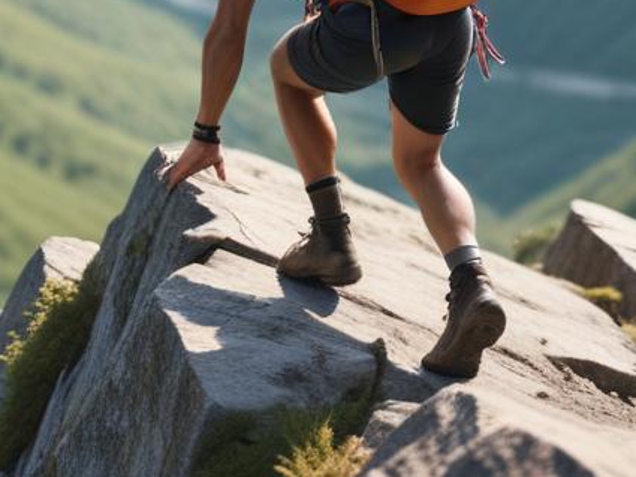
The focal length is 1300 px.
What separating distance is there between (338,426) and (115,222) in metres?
5.62

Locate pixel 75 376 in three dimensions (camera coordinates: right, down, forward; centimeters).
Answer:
(-227, 128, 1214)

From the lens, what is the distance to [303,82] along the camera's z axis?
33.3ft

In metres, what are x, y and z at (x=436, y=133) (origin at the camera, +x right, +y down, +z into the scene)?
(0.94, -0.85, 10.46)

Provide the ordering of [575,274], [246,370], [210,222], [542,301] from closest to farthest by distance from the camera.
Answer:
1. [246,370]
2. [210,222]
3. [542,301]
4. [575,274]

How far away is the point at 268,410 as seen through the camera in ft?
28.5

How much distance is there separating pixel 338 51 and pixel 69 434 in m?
3.70

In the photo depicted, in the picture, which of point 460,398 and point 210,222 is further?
point 210,222

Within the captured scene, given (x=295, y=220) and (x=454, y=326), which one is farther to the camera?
(x=295, y=220)

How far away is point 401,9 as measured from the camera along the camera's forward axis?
374 inches

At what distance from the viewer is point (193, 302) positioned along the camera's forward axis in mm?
9770

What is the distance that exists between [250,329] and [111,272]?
3.52 meters

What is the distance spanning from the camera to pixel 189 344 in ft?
29.7

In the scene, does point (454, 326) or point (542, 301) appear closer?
point (454, 326)

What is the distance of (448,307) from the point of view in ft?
35.4

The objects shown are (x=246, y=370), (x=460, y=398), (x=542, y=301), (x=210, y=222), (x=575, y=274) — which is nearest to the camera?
(x=460, y=398)

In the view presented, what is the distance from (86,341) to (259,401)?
460 centimetres

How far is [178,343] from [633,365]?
544 cm

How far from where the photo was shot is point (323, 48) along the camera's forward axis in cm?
974

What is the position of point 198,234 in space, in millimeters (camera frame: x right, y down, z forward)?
(-1043, -43, 11206)

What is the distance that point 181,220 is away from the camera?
11706 millimetres

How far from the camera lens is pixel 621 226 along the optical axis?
1858cm

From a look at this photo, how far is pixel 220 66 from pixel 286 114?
0.90 metres
